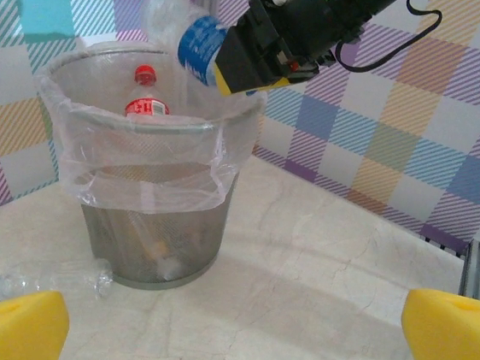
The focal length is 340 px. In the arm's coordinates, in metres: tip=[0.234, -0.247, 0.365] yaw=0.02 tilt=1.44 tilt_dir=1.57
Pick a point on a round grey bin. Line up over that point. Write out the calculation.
Round grey bin: pixel (163, 249)
Spot straight below the gripper: below the picture
Error right in the picture: about -0.059 m
Error up in the picture: about 0.262 m
Picture right, in the arm's axes = (cos(yaw), sin(yaw)) = (cos(0.02), sin(0.02)) = (1.000, 0.020)
Picture up, in the arm's axes = (-sin(yaw), cos(yaw)) = (-0.020, 1.000)
Move = error right * picture right + error up * picture up = -0.059 * (1.000, 0.020) + 0.262 * (-0.020, 1.000) = (-0.064, 0.261) m
Target = tip + move = (0.234, -0.247) + (-0.064, 0.261) = (0.170, 0.014) m
Length of the move = sqrt((-0.064)^2 + 0.261^2) = 0.269 m
Lined up before moving (within 0.02 m)? 0.269 >= 0.02, so no
